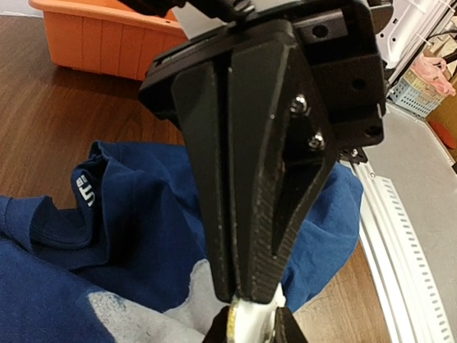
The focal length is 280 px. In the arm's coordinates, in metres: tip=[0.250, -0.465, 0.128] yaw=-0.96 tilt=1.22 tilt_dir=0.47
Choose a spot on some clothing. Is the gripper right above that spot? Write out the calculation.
Clothing: pixel (115, 310)
Where the gripper would land: (255, 318)
Error right in the image ≈ -0.055 m
Error up in the image ≈ 0.002 m
Image right, in the arm's axes = (cos(yaw), sin(yaw)) = (cos(-0.96), sin(-0.96)) = (0.574, -0.819)
Image up, in the arm's axes = (-sin(yaw), cos(yaw)) = (0.819, 0.574)
Move = error right × image right + error up × image up = -0.055 × (0.574, -0.819) + 0.002 × (0.819, 0.574) = (-0.030, 0.046) m
Target = tip + move = (0.250, -0.465) + (-0.030, 0.046) = (0.220, -0.419) m
Distance to move = √((-0.030)² + 0.046²) = 0.055 m
Lined up (within 0.02 m)? 0.055 ≥ 0.02, so no
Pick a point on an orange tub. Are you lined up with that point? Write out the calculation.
Orange tub: pixel (96, 34)
Where the gripper would land: (255, 318)
Error right in the image ≈ -0.183 m
Error up in the image ≈ 0.266 m
Image right, in the arm's axes = (cos(yaw), sin(yaw)) = (cos(-0.96), sin(-0.96)) = (0.574, -0.819)
Image up, in the arm's axes = (-sin(yaw), cos(yaw)) = (0.819, 0.574)
Move = error right × image right + error up × image up = -0.183 × (0.574, -0.819) + 0.266 × (0.819, 0.574) = (0.113, 0.303) m
Target = tip + move = (0.250, -0.465) + (0.113, 0.303) = (0.363, -0.162) m
Distance to move = √(0.113² + 0.303²) = 0.323 m
Lined up (within 0.02 m)? 0.323 ≥ 0.02, so no
